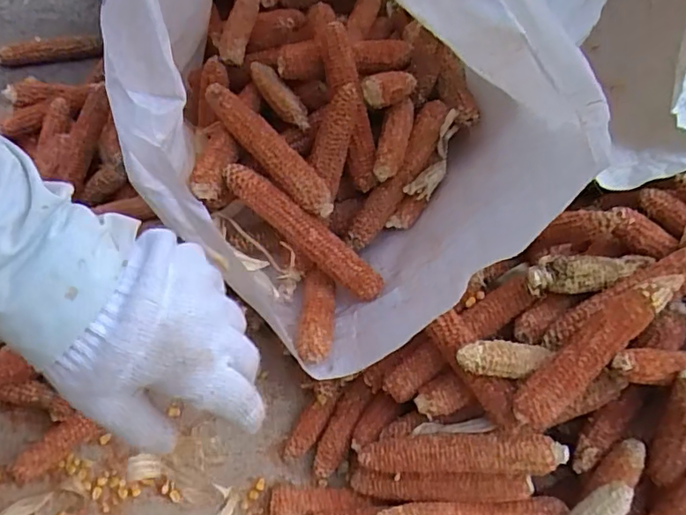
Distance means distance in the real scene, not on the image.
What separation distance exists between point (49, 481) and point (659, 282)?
0.583m

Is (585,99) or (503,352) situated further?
(503,352)

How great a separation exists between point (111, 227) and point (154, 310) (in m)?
0.058

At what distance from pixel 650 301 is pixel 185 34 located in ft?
1.442

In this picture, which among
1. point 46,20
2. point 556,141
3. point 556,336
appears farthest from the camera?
point 46,20

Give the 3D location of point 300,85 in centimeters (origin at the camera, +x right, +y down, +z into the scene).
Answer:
(-4.3, -17.3, 54.9)

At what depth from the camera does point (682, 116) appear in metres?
0.580

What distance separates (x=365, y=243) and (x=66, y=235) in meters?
0.308

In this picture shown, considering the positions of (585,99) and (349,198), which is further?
(349,198)

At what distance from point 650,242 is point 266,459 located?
41.7cm

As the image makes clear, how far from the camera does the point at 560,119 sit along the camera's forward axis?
16.36 inches

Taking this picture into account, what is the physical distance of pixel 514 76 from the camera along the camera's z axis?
38.2 centimetres

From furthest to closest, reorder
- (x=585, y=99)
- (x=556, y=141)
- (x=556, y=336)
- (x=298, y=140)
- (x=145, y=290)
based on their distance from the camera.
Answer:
(x=298, y=140), (x=556, y=336), (x=556, y=141), (x=585, y=99), (x=145, y=290)

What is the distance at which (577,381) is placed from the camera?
44.2 centimetres

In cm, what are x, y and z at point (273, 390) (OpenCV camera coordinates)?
(-7.6, 14.3, 60.5)

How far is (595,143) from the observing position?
0.371 meters

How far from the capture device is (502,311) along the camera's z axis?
1.663 ft

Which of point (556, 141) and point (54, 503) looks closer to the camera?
point (556, 141)

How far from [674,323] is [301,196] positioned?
33.7 cm

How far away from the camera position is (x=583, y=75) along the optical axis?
1.124 ft

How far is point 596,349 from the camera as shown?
0.444 meters

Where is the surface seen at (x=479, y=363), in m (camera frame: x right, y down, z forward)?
(0.106, 0.082, 0.445)

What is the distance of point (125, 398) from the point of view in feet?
0.926
